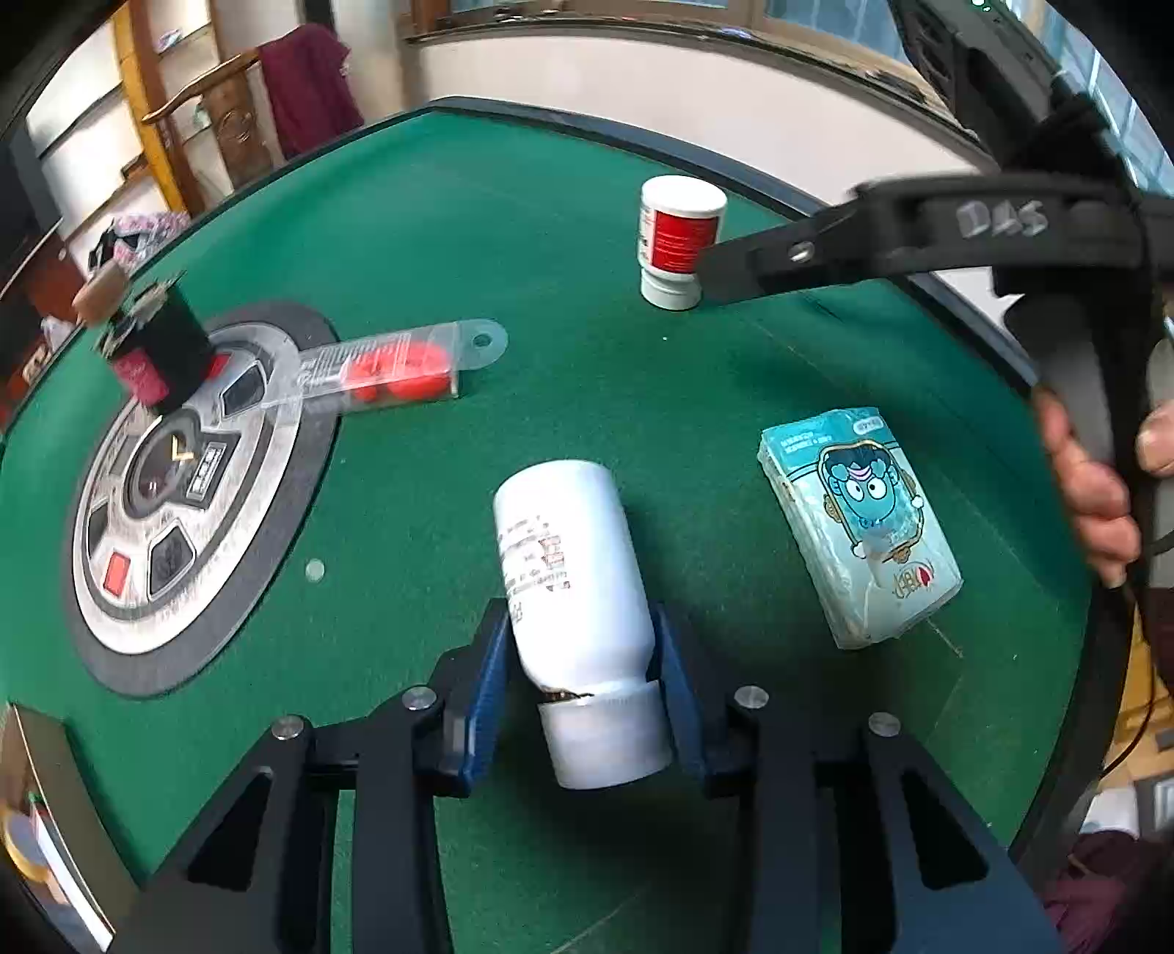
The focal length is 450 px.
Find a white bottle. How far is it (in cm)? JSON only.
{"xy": [585, 637], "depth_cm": 9.3}
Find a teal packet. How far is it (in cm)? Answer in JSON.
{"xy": [874, 548], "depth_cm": 11.5}
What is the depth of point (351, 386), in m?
0.16
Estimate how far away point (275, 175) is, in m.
0.34
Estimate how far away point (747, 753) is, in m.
0.07
